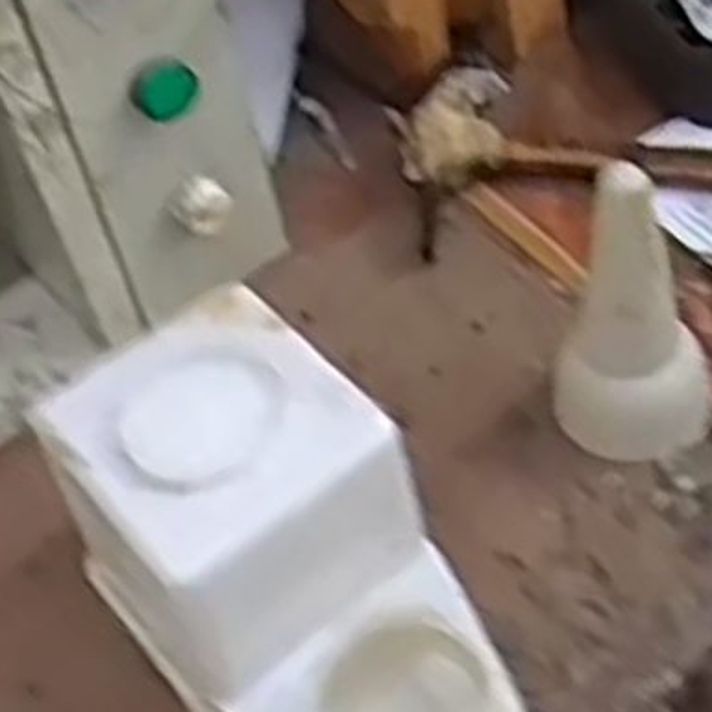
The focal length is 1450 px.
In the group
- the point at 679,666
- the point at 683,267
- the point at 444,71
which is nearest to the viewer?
the point at 679,666

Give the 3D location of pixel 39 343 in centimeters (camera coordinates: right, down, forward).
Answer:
(-15.6, -0.8, 74.3)

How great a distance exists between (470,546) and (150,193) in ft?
0.714

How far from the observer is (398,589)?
0.575m

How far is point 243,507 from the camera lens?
519mm

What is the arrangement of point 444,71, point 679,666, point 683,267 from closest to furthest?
point 679,666 < point 683,267 < point 444,71

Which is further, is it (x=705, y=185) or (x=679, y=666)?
(x=705, y=185)

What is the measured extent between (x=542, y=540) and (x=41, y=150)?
272 mm

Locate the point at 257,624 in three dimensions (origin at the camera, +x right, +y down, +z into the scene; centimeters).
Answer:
(-3.3, 9.2, 52.7)

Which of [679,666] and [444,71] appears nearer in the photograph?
[679,666]

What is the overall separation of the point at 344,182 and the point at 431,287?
0.338ft

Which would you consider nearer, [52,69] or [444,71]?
[52,69]

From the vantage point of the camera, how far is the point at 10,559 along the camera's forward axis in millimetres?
662

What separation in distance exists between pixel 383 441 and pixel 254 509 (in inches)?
2.22

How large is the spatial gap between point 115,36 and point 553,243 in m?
0.250

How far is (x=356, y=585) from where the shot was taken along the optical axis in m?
0.554

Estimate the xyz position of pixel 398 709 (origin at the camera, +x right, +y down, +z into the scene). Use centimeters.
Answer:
(1.7, 13.0, 56.0)

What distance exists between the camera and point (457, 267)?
28.68 inches

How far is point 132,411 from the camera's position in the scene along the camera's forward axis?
1.824 feet

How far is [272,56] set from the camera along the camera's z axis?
825 mm

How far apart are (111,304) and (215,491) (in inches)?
8.25

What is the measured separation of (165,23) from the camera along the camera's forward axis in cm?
63.5

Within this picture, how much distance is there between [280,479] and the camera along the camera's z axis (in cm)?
52.6
